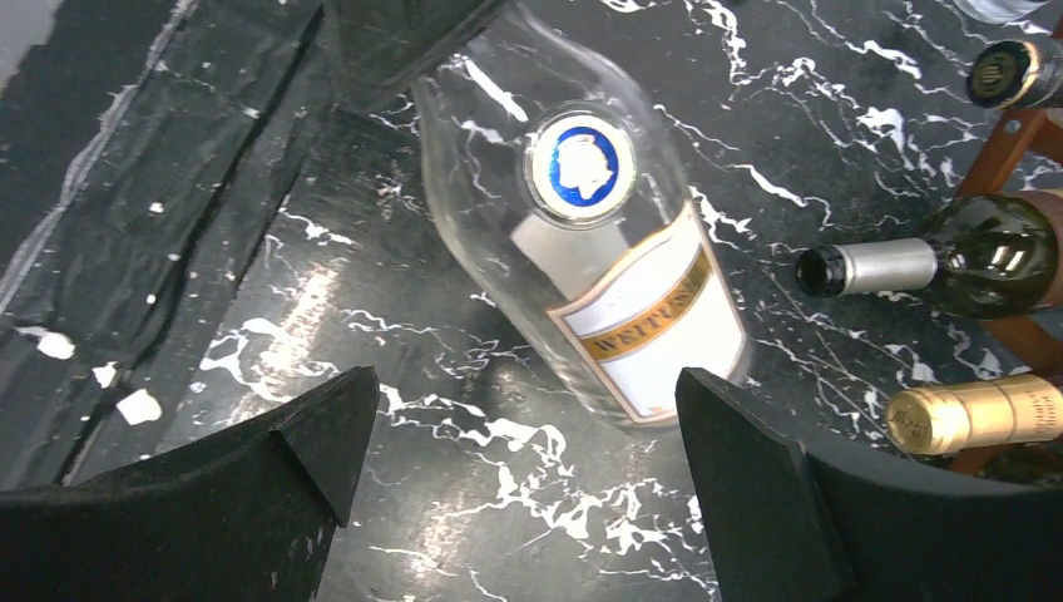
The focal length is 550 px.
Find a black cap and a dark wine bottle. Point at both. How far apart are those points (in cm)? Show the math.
Black cap: at (821, 262), depth ~ 28.7 cm
Dark wine bottle: at (1017, 72), depth ~ 23.3 cm
Gap in the image plane ~ 9.6 cm
Depth gap = 28.7 - 23.3 = 5.4 cm
Total distance = sqrt(gap in the image plane**2 + depth gap**2) = sqrt(9.6**2 + 5.4**2) = 11.0 cm
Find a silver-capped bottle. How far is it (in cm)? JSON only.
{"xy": [565, 216], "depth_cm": 16.1}
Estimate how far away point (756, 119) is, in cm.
38.6
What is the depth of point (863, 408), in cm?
38.5
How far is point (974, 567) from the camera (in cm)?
5.3
